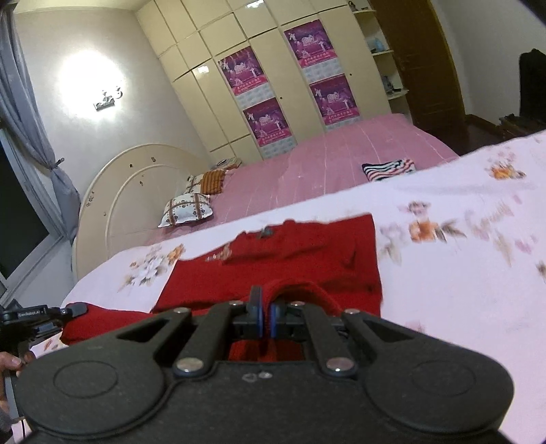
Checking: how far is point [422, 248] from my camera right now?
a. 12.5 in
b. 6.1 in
a.

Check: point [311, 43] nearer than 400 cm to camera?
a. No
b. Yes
b.

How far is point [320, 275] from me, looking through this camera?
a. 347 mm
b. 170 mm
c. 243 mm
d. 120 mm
a.

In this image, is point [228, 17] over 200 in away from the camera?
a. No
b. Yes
a.

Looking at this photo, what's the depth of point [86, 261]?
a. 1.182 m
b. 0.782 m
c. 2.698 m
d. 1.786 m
a.

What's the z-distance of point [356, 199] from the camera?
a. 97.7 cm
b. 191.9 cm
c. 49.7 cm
c.

